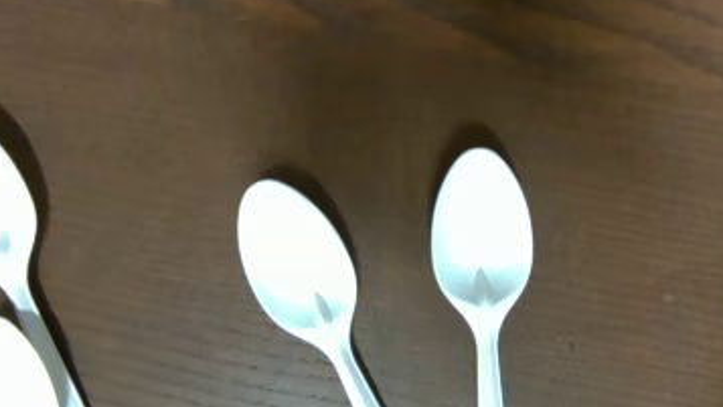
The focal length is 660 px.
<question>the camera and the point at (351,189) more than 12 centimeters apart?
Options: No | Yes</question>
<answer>Yes</answer>
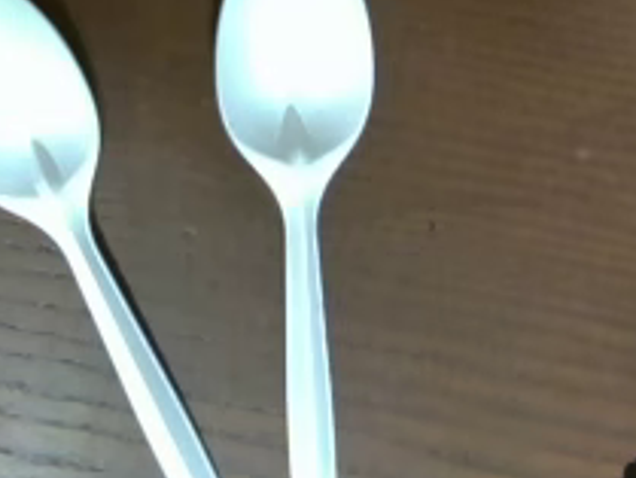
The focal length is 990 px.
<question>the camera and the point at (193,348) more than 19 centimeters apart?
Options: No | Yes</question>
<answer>Yes</answer>
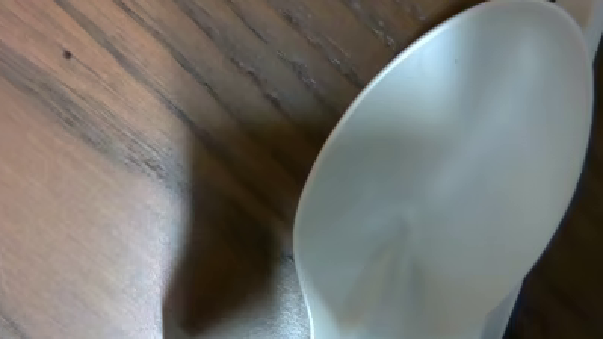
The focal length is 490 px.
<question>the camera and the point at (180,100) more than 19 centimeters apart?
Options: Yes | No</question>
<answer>No</answer>
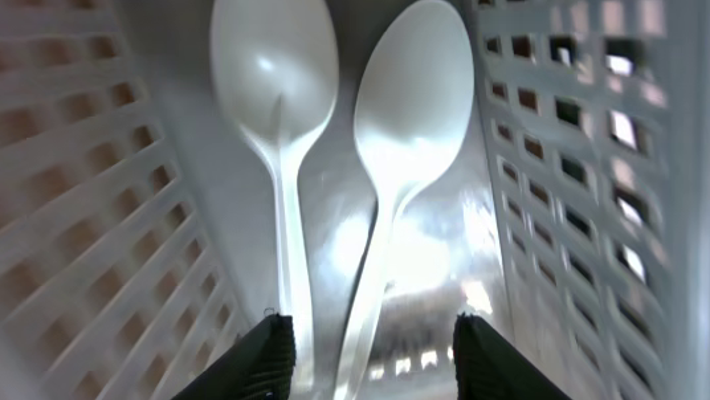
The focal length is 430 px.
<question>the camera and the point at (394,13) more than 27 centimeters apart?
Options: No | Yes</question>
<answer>No</answer>
